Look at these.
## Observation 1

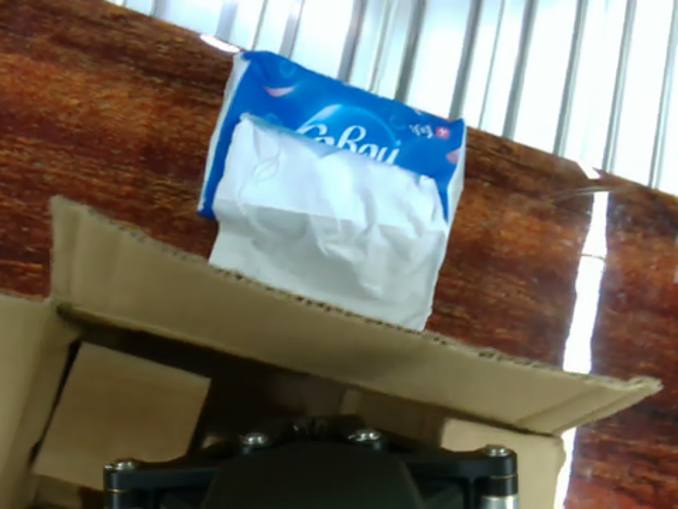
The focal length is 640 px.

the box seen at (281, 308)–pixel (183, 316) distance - 41 millimetres
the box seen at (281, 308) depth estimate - 193 millimetres
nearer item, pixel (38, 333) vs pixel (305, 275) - pixel (38, 333)
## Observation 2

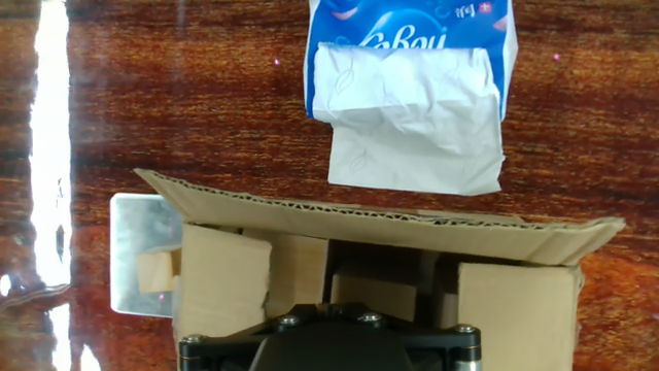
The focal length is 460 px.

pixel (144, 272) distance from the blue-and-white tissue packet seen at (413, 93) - 249 millimetres
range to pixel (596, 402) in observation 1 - 228 millimetres
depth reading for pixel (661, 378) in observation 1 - 458 millimetres
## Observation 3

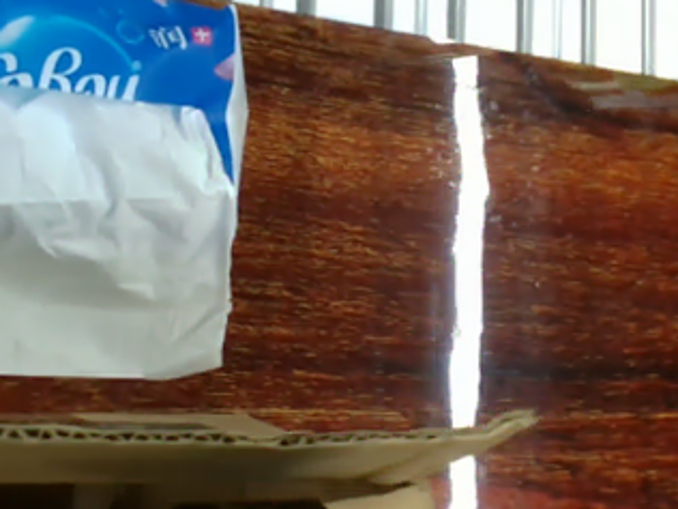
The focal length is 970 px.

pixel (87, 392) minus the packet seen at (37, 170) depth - 54 millimetres
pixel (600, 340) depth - 507 millimetres
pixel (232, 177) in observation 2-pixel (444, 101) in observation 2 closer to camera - pixel (444, 101) in observation 2
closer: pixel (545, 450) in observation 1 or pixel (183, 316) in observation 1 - pixel (183, 316) in observation 1
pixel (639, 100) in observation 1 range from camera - 482 millimetres
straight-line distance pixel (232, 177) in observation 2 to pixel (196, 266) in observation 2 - 158 millimetres
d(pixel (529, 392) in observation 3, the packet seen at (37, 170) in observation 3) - 269 millimetres
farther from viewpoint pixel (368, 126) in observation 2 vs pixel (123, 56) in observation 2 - pixel (123, 56) in observation 2
